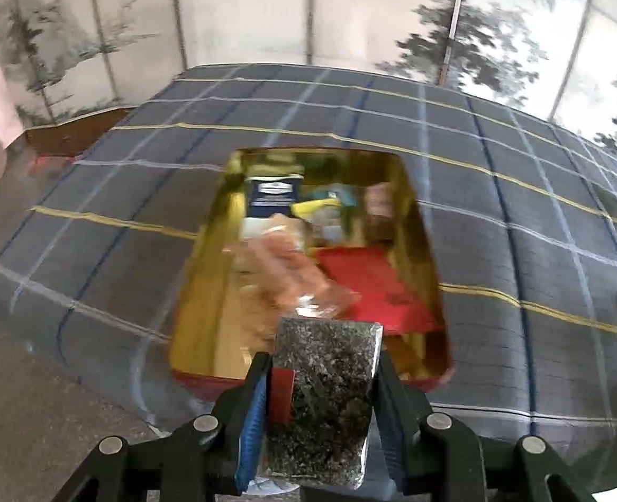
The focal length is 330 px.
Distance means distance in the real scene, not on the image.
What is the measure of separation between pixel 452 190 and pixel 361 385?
331 millimetres

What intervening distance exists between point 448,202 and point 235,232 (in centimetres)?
23.6

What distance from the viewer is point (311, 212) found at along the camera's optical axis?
296 millimetres

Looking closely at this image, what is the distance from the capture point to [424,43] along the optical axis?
0.901 meters

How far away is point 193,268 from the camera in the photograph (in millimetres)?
224

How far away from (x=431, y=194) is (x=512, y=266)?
0.410 ft

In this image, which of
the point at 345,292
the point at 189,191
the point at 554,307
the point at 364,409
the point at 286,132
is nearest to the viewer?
the point at 364,409

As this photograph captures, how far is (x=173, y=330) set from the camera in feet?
0.615

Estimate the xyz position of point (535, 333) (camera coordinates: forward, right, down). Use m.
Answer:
(0.233, 0.203, 0.070)

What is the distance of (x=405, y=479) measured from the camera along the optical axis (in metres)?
0.058

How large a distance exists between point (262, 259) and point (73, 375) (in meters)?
0.210

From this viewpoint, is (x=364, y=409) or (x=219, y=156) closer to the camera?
(x=364, y=409)

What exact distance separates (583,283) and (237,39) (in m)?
1.273

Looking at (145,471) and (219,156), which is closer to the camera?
(145,471)

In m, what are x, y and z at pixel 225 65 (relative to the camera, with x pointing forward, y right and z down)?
(0.698, -0.209, -0.461)

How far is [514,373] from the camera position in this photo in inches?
8.20

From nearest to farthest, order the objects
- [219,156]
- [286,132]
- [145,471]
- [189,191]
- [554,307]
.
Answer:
[145,471]
[554,307]
[189,191]
[219,156]
[286,132]

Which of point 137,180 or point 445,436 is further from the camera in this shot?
point 137,180

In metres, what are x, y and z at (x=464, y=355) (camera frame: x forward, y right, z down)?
(0.223, 0.122, 0.079)

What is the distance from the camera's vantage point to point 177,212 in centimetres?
33.5

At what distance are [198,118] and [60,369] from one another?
0.422 m

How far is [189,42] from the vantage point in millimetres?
1037

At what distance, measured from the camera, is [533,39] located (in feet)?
2.474
